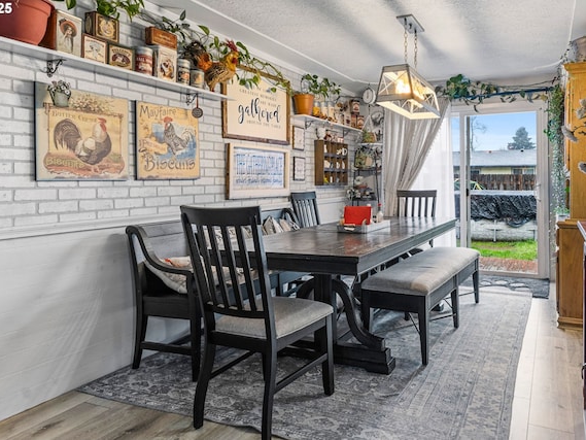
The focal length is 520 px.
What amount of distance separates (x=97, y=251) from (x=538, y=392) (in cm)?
250

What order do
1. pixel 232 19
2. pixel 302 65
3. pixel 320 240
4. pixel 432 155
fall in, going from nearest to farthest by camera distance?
pixel 320 240, pixel 232 19, pixel 302 65, pixel 432 155

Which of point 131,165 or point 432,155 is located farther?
point 432,155

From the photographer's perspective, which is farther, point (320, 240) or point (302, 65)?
point (302, 65)

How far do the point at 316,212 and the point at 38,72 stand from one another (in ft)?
9.22

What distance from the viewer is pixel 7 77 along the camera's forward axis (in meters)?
2.46

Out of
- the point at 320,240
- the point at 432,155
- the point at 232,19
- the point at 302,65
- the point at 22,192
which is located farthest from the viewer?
the point at 432,155

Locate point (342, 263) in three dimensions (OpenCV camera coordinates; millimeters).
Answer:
(234, 204, 2454)

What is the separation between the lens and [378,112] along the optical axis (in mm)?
6438

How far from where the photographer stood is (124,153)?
3110 mm

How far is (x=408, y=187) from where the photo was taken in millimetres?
6078

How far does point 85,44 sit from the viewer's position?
8.97ft

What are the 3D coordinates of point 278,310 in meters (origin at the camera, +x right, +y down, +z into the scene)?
(-0.07, 0.42, 2.39)

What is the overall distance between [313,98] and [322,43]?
0.87m

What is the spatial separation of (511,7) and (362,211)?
169cm

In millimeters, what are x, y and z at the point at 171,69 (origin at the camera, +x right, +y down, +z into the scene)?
(-775, -960, 3317)

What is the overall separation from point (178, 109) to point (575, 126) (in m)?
2.82

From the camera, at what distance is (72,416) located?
248cm

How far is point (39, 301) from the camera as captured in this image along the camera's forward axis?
2.62 metres

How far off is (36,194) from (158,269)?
0.73 meters

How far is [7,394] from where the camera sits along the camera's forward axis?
247 cm

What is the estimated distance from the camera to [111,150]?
3.02m
